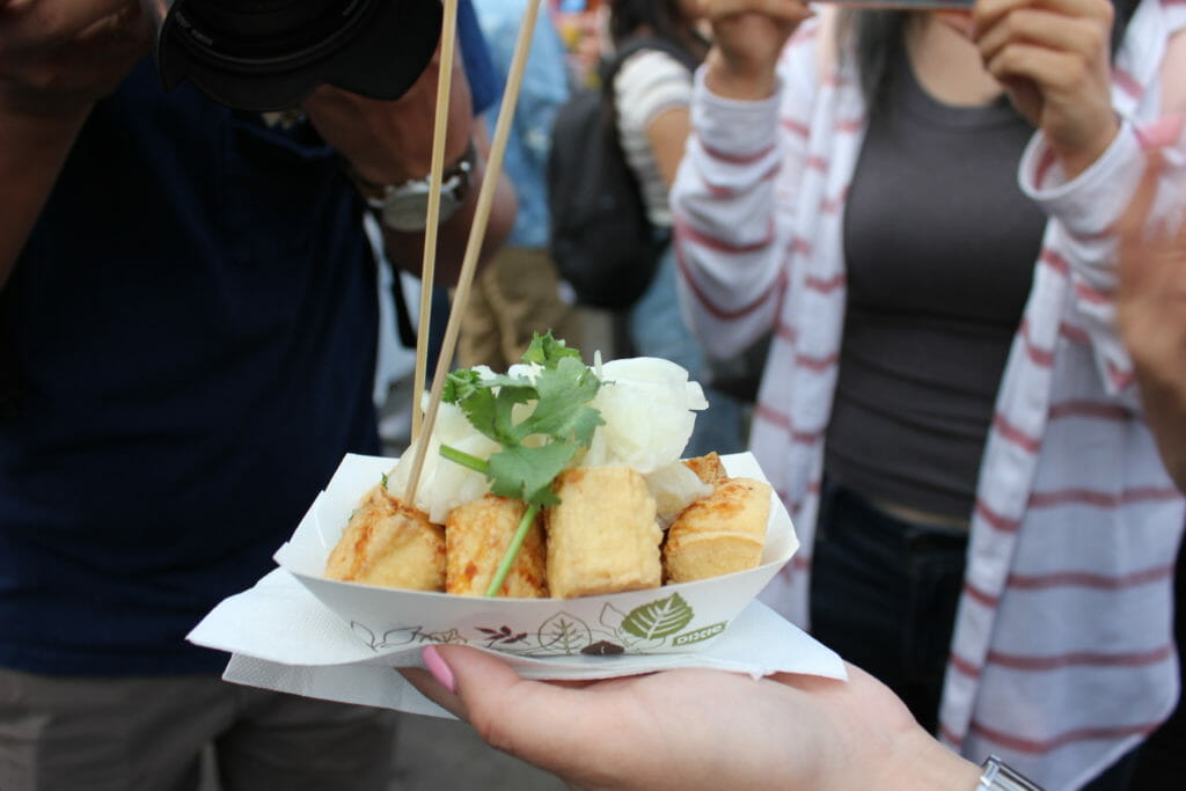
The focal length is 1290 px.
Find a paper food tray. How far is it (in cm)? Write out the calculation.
Position in the image: (525, 616)
Edge pixels: (279, 563), (745, 606)
Apparent size = sqrt((745 - 279)**2 + (606 - 563)**2) = 468 px
Actual size ~ 14.7 cm
Distance = focal length * actual size / apparent size = 1290 * 14.7 / 468 = 40.5 cm
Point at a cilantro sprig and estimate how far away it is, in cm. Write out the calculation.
Position in the image: (531, 432)
Edge pixels: (488, 595), (549, 332)
Apparent size = sqrt((549 - 488)**2 + (595 - 332)**2) = 270 px
Actual size ~ 8.5 cm
Distance = focal length * actual size / apparent size = 1290 * 8.5 / 270 = 40.6 cm
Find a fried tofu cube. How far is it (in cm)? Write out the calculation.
Position in the image: (602, 534)
Edge pixels: (597, 594), (606, 467)
Apparent size = sqrt((606 - 597)**2 + (594 - 467)**2) = 127 px
Actual size ~ 3.9 cm
Distance = focal length * actual size / apparent size = 1290 * 3.9 / 127 = 39.6 cm
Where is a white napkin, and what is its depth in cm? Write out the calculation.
Position in the image: (364, 674)
Edge pixels: (189, 636), (843, 664)
Apparent size = sqrt((843 - 189)**2 + (664 - 636)**2) = 655 px
Actual size ~ 21.3 cm
Distance = focal length * actual size / apparent size = 1290 * 21.3 / 655 = 41.9 cm
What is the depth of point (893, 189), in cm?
59.2
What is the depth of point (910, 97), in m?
0.606
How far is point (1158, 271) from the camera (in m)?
0.449
